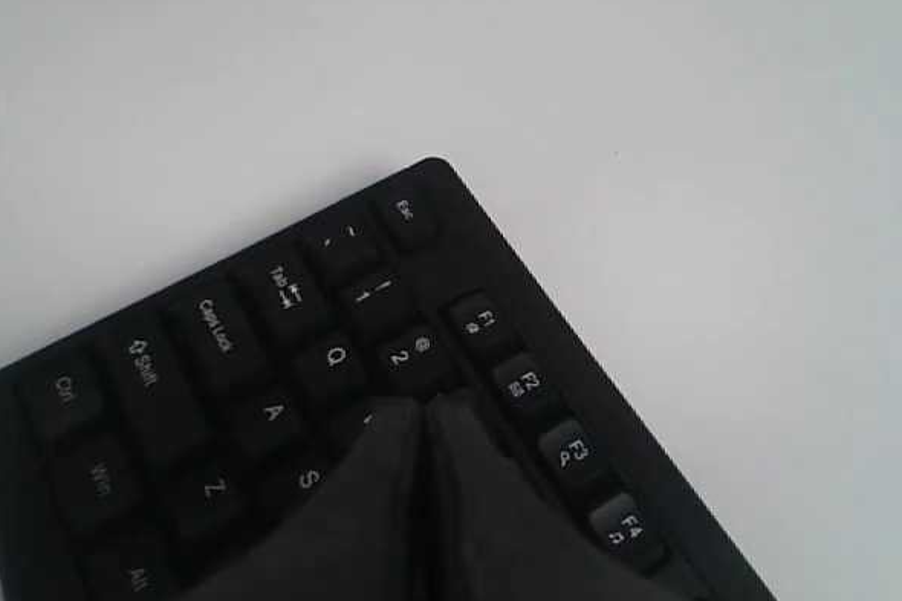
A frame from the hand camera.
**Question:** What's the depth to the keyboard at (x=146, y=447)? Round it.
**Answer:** approximately 17 cm

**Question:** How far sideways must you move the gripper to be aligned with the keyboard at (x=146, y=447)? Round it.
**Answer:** 6 cm to the left

